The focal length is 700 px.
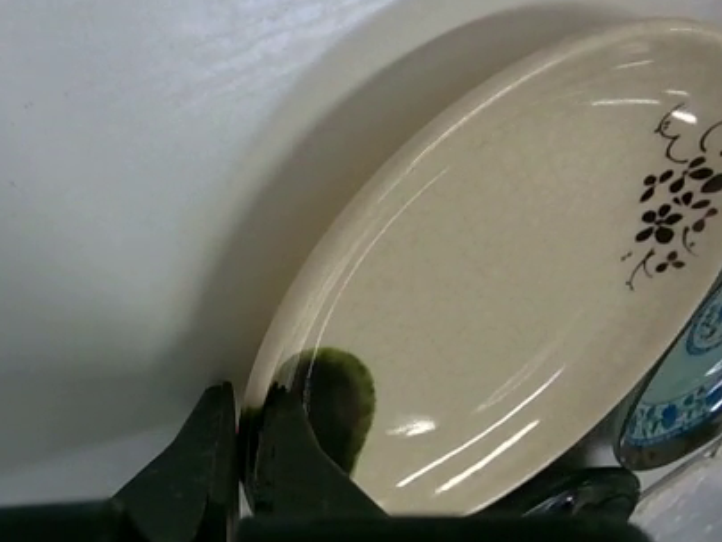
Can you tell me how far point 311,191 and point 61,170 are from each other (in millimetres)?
46

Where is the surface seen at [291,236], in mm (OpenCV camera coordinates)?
(-13, -6, 133)

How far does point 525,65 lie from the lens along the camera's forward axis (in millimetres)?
135

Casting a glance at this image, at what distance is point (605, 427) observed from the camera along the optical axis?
272 mm

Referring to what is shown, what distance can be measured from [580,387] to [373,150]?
0.410ft

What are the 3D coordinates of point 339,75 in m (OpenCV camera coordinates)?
(-0.004, -0.032, 0.119)

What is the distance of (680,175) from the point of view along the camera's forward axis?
0.184 m

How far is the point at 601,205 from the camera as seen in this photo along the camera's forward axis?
0.180m

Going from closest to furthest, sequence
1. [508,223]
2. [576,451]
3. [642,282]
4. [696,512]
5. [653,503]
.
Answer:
1. [508,223]
2. [642,282]
3. [576,451]
4. [653,503]
5. [696,512]

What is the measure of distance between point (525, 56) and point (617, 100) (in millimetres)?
29

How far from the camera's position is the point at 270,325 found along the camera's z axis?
137 millimetres

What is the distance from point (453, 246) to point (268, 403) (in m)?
0.057

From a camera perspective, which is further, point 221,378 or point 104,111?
point 221,378

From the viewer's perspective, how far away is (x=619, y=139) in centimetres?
16.6

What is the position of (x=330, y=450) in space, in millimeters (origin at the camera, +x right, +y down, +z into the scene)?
(-8, 46, 177)

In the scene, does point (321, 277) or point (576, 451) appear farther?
point (576, 451)

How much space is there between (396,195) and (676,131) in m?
0.078

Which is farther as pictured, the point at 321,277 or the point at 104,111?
the point at 321,277

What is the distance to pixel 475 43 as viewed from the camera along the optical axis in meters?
0.132

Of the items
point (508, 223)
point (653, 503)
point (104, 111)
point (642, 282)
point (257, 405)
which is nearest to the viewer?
point (104, 111)

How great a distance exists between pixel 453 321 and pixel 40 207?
105 millimetres

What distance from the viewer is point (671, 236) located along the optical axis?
0.200 metres

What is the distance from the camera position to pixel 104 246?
11.1 cm
